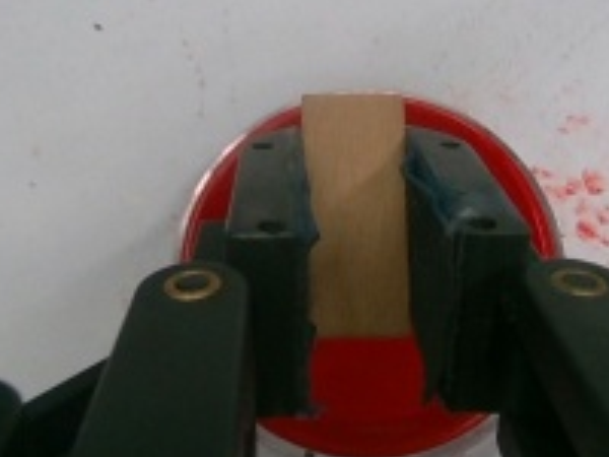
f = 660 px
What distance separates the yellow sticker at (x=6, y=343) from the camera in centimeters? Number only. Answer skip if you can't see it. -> skip
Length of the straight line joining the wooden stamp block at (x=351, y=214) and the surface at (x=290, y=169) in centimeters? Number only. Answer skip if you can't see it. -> 1.2
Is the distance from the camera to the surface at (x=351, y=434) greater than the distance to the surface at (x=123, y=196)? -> Nope
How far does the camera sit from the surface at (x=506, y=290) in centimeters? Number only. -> 8.3
